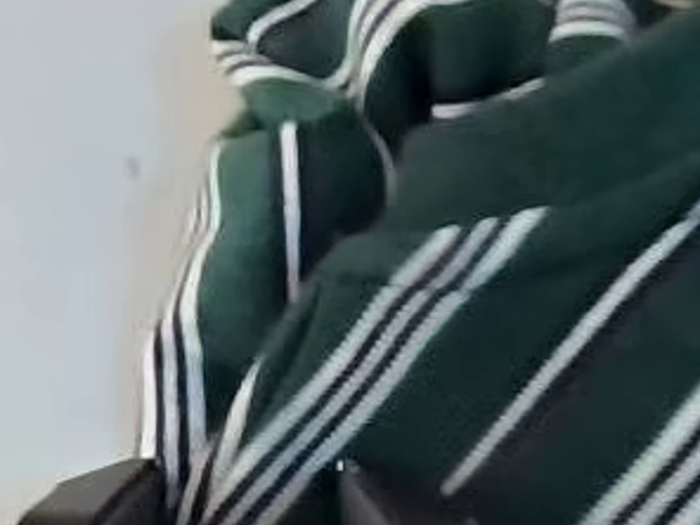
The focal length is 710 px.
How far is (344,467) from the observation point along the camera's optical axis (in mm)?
91

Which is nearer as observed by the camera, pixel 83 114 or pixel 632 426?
pixel 632 426

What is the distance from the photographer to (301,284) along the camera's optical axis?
10.5cm

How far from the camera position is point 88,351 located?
110mm

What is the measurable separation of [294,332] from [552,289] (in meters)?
0.035

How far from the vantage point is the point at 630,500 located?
3.69 inches

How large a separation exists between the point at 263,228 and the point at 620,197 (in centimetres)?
4.9

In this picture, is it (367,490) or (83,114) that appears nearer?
(367,490)

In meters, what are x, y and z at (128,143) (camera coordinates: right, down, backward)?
(-0.042, -0.023, -0.136)

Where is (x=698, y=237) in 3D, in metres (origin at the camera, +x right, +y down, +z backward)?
(0.047, -0.002, -0.110)

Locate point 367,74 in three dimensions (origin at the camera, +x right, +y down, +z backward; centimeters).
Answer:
(0.2, -2.9, -12.2)

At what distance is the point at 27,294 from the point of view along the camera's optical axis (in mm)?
112

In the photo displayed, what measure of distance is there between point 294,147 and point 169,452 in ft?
0.164

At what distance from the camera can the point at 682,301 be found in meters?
0.106

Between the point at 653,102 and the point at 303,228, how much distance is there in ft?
0.169

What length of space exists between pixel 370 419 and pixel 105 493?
0.037 metres

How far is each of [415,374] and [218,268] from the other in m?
0.032

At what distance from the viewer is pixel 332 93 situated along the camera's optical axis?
4.75 inches

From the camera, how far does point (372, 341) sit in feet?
0.325

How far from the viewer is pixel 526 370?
10.0 cm

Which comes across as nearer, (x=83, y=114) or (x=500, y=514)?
(x=500, y=514)
